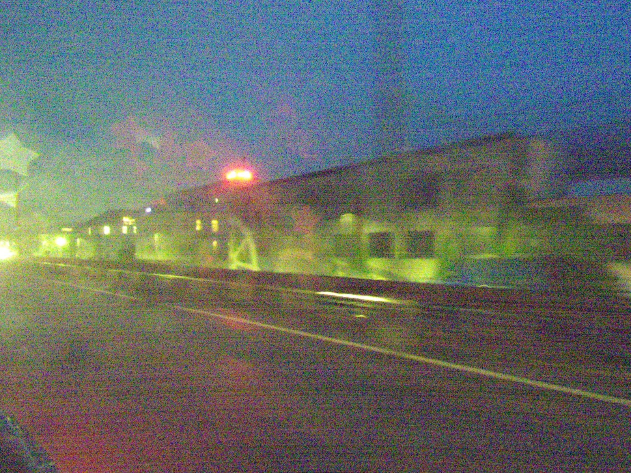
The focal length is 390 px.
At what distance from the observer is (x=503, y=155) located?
3080cm

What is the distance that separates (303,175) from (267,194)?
7091 mm

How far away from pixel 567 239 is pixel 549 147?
29.2ft

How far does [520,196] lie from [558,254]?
4981 mm

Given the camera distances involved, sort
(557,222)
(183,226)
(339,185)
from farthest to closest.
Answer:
1. (183,226)
2. (339,185)
3. (557,222)

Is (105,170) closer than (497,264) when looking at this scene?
Yes

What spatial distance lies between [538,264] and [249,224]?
39805 mm

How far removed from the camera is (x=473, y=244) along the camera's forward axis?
32917mm

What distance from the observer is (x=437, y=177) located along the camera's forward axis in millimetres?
35167

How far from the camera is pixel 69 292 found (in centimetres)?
1246

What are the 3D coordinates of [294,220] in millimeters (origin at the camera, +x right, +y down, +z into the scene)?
(-2666, -1975, 49713)

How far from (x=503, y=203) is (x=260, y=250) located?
1326 inches

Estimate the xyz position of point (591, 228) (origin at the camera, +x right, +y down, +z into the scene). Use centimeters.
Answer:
(1911, -56, 2673)

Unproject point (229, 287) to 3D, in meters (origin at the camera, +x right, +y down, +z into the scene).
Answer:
(-2.42, 1.39, 11.19)

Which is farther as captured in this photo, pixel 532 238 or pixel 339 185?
pixel 339 185

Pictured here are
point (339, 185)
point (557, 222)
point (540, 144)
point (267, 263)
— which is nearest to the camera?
point (557, 222)

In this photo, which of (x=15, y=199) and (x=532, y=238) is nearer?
(x=532, y=238)

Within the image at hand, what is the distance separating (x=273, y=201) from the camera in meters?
52.6

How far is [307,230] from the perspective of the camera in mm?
47979

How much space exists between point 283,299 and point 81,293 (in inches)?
504

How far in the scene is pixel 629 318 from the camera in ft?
14.3

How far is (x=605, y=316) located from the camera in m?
4.48

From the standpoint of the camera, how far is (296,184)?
4914cm
